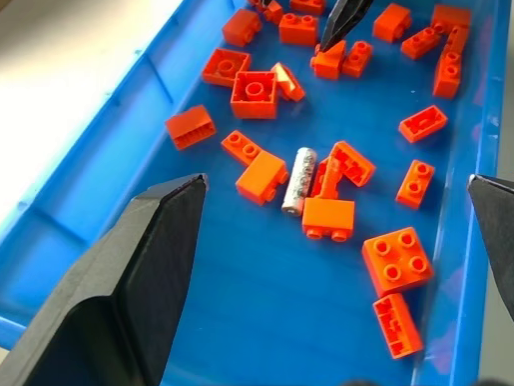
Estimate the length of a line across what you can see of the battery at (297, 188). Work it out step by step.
Physical size ≈ 4.4 cm
Edges: (291, 212), (310, 148)
Size in the image = √((310 - 291)² + (212 - 148)²) = 67 px
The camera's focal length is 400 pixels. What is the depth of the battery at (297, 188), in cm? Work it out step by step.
Depth = focal length × physical size / size in the image = 400 × 4.4 / 67 = 26.3 cm
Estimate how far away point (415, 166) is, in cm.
24.7
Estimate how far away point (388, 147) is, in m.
0.27
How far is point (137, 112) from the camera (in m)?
0.25
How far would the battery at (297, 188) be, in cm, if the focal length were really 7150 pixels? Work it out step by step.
Depth = focal length × physical size / size in the image = 7150 × 4.4 / 67 = 469.6 cm
